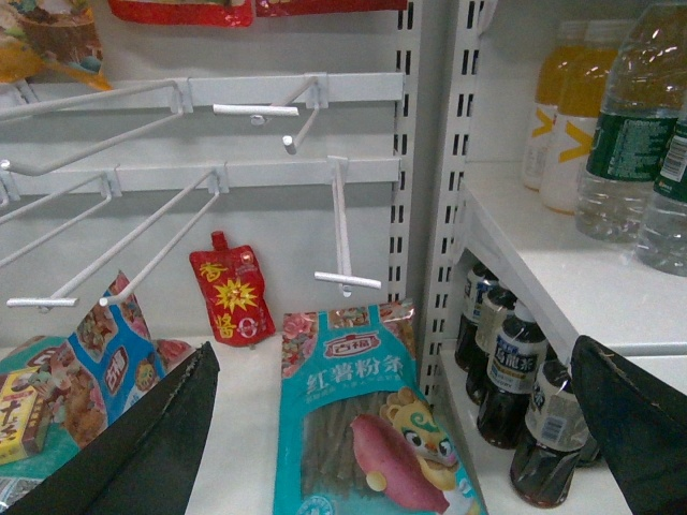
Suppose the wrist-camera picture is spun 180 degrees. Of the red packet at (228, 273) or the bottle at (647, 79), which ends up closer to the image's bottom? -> the bottle
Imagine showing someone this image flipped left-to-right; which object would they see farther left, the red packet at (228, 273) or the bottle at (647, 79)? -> the bottle
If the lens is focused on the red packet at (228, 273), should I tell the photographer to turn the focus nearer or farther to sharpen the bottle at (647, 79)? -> nearer
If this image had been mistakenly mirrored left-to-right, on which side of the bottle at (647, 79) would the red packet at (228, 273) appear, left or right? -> right
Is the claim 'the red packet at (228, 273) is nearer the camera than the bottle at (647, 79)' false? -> yes
